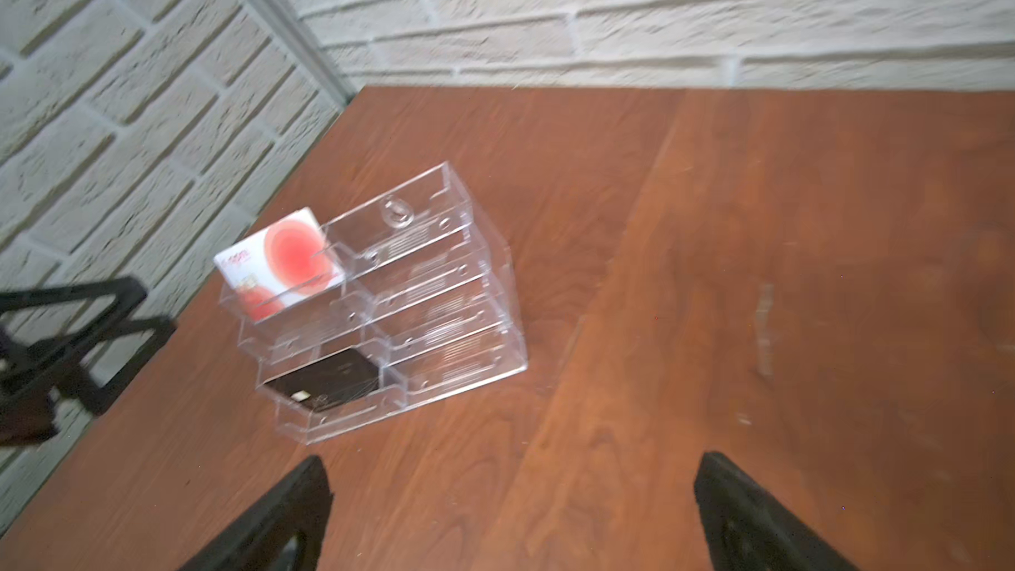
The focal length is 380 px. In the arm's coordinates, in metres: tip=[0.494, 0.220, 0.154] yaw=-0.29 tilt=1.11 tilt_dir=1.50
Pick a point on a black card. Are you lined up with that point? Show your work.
Black card: at (339, 379)
Where the gripper would land if lowered straight down: (616, 504)
Gap right in the image ≈ -0.187 m
Gap up in the image ≈ 0.081 m
Image right, in the arm's axes = (cos(yaw), sin(yaw)) = (cos(-0.29), sin(-0.29)) = (0.958, -0.286)
Image up, in the arm's axes = (-sin(yaw), cos(yaw)) = (0.286, 0.958)
Move = gap right × image right + gap up × image up = -0.187 × (0.958, -0.286) + 0.081 × (0.286, 0.958) = (-0.156, 0.131) m
Target = tip + move = (0.494, 0.220) + (-0.156, 0.131) = (0.338, 0.351) m
Length of the move = √((-0.156)² + 0.131²) = 0.204 m
Lined up (within 0.02 m)? 0.204 ≥ 0.02, so no
